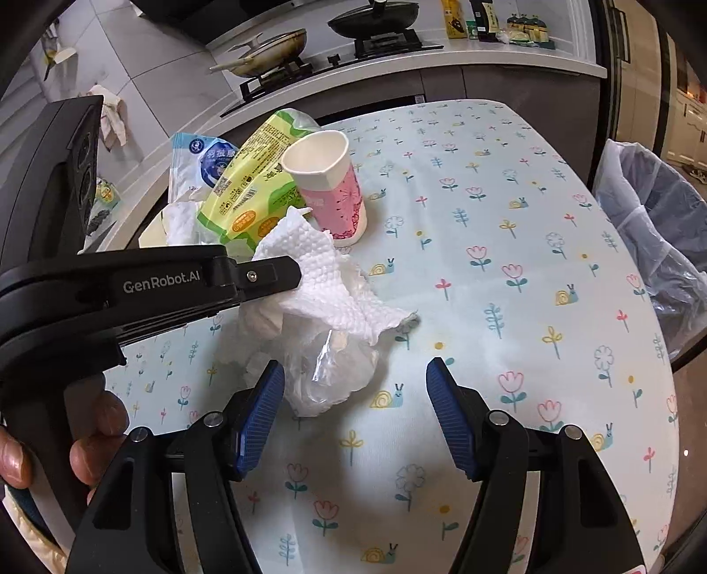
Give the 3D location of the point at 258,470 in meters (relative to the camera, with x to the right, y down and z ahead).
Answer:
(-0.064, 0.115, 0.147)

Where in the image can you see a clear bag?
(327, 371)

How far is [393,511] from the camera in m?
0.11

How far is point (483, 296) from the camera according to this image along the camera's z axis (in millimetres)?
167

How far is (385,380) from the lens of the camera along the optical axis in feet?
0.52

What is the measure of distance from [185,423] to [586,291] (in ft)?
1.08

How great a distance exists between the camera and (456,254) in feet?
0.63

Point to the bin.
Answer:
(659, 239)

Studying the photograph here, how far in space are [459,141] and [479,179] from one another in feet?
0.30

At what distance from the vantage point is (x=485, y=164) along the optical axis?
24.3cm

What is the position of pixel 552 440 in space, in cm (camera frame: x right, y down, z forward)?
(6.6, 4.8, 6.5)

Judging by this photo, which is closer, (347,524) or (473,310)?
(347,524)

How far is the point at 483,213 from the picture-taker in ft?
0.68

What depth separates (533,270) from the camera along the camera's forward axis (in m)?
0.16

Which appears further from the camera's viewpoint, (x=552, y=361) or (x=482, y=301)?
(x=482, y=301)

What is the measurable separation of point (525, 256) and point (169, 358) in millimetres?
339

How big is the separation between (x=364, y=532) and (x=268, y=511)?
6.4 centimetres

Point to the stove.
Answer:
[336,49]

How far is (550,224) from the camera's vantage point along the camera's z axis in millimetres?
177
